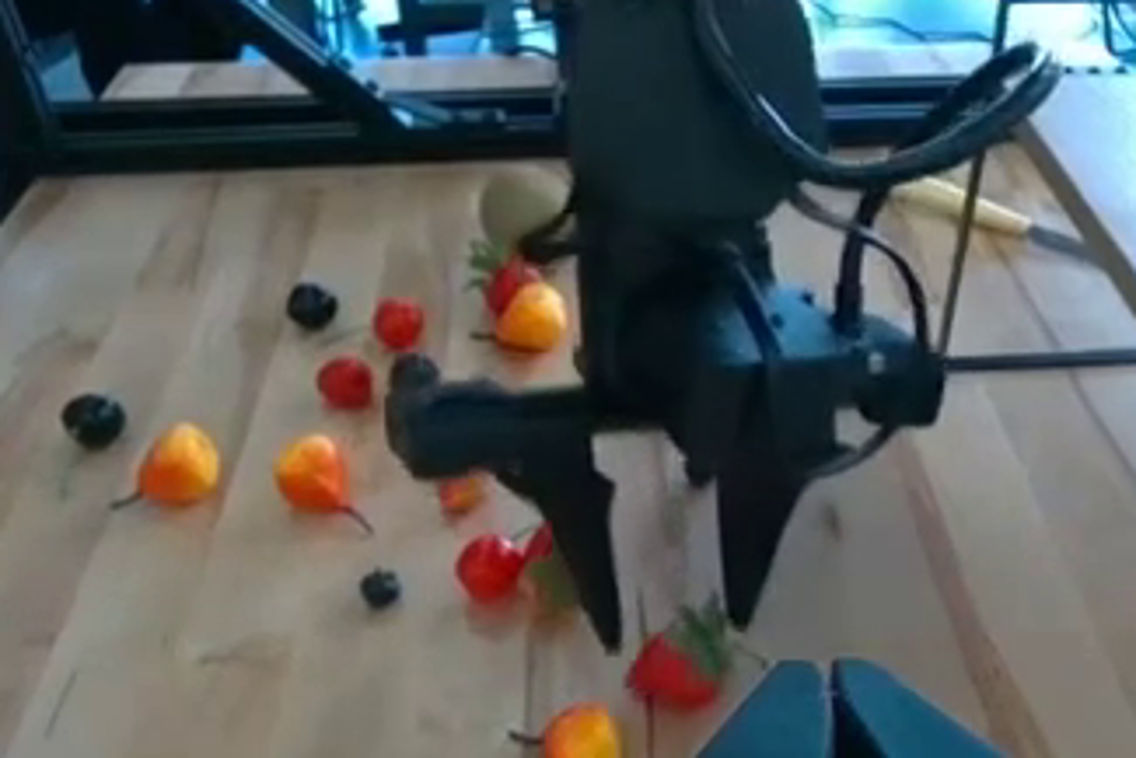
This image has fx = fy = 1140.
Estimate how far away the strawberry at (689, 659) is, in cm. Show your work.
Physical size ≈ 3.8 cm
Opposite edges: (650, 699), (724, 625)
Size in the image = √((724 − 650)² + (699 − 625)²) = 105 px
Depth = focal length × physical size ÷ size in the image = 1140 × 3.8 ÷ 105 = 41.3 cm
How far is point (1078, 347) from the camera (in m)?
0.582
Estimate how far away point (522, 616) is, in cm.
43.8
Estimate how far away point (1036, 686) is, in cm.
41.7
